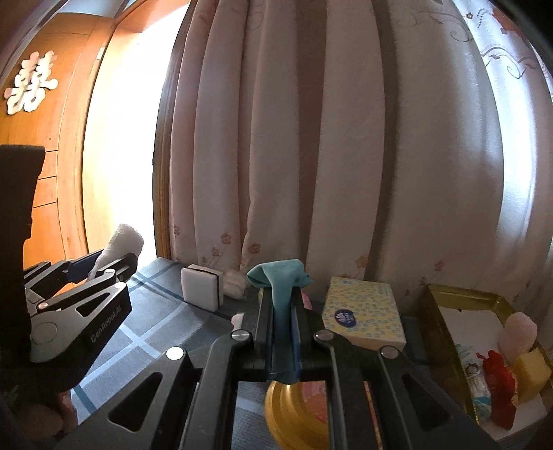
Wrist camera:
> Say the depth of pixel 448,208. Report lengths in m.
It's 0.226 m away.
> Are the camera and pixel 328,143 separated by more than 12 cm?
yes
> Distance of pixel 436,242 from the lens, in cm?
It's roughly 24.9 cm from the lens.
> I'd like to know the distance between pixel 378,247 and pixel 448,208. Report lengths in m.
~0.123 m
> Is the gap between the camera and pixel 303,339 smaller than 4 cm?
no
